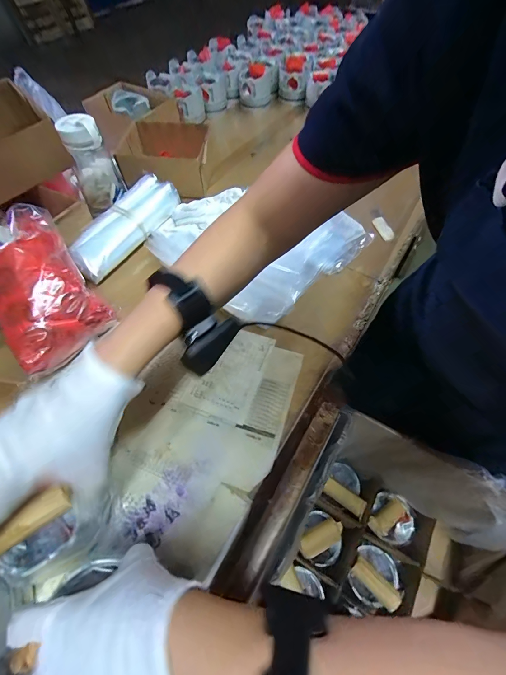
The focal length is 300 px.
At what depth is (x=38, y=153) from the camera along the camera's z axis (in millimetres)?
537

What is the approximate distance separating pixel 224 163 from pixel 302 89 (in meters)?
0.386

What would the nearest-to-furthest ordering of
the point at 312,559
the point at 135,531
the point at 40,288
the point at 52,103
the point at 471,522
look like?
the point at 135,531, the point at 40,288, the point at 471,522, the point at 312,559, the point at 52,103

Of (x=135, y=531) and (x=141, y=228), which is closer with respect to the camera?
(x=135, y=531)

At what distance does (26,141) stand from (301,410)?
640 millimetres

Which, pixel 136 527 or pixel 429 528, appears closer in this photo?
pixel 136 527

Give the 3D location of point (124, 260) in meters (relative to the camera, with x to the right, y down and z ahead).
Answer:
(-0.252, -0.151, 0.590)

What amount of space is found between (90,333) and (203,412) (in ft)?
0.706

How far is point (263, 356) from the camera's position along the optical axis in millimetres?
479

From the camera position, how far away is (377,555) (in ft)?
1.941

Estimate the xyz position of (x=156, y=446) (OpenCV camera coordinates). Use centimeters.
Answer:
(-13.0, 14.7, 40.6)

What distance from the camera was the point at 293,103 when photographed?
0.964 metres

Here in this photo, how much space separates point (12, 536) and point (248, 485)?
0.236m

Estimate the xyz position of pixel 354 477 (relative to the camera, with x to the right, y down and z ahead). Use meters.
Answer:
(0.222, 0.306, 0.658)

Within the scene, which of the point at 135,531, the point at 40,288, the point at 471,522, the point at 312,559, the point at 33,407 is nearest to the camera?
the point at 33,407

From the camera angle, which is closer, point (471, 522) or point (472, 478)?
point (472, 478)

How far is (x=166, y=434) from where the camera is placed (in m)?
0.415

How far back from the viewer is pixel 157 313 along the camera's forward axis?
26.0 centimetres

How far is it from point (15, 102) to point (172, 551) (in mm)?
809

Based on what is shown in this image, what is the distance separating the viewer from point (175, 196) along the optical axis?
650mm

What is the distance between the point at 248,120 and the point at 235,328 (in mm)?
908

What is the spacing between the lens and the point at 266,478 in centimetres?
38.7

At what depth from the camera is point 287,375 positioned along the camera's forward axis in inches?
18.17
